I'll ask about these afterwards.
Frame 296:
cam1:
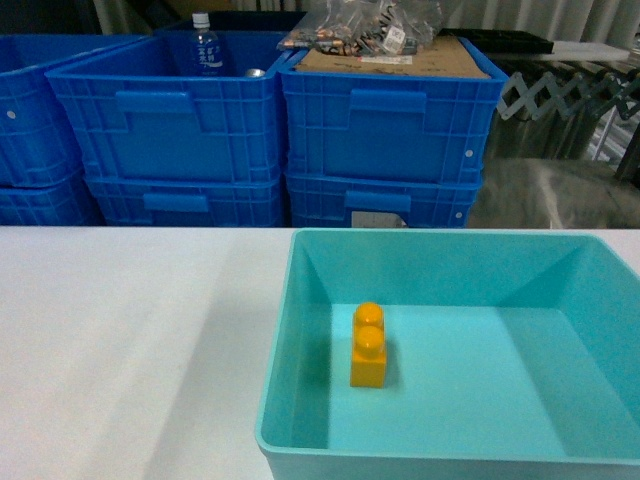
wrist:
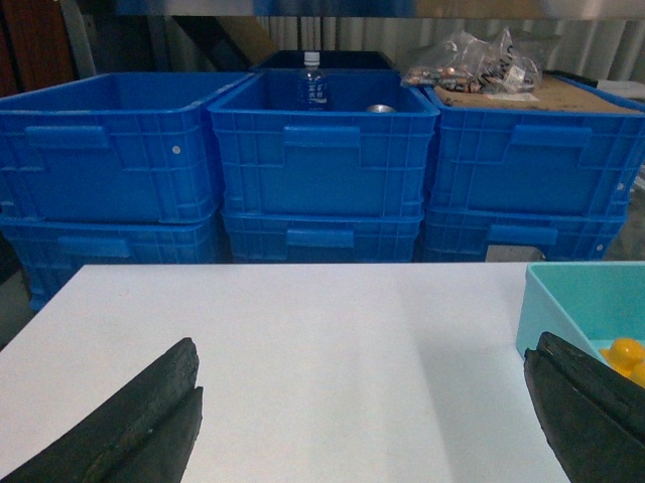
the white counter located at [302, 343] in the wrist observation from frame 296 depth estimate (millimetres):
458
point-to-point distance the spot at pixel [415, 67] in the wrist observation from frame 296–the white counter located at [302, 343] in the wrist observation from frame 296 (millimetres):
586
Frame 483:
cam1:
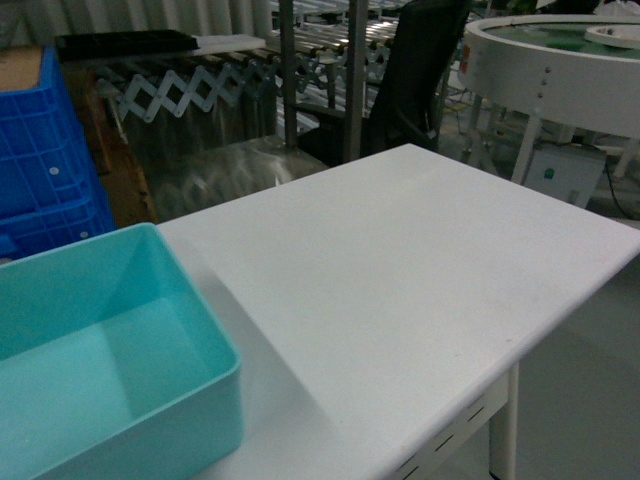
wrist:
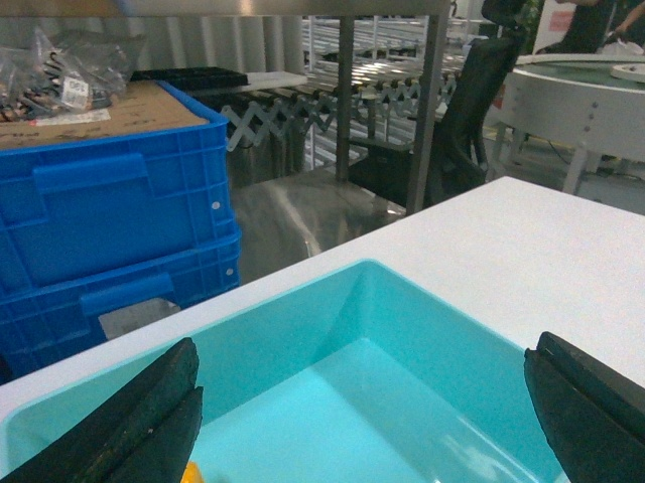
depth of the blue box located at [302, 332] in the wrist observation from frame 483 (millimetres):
389
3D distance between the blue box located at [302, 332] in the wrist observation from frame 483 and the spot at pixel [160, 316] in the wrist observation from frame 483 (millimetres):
263
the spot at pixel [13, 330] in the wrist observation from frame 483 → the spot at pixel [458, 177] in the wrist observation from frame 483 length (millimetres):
1383
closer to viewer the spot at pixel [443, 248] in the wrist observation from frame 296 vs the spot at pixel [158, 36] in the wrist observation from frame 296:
spot at pixel [443, 248] in the wrist observation from frame 296
